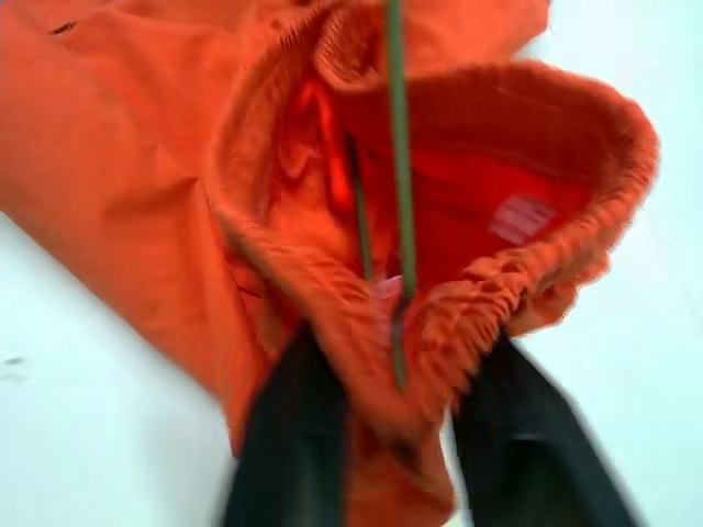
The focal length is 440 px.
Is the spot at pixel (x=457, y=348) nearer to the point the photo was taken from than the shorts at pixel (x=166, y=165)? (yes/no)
yes
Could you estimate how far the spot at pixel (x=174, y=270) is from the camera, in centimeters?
That's 14.0 cm.
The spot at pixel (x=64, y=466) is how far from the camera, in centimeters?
I'd say 14.6 cm.
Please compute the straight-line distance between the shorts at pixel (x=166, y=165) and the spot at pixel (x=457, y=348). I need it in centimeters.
Close to 12.4 cm.
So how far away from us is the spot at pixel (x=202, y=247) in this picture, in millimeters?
139 mm, roughly.
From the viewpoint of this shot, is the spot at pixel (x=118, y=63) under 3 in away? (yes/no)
no
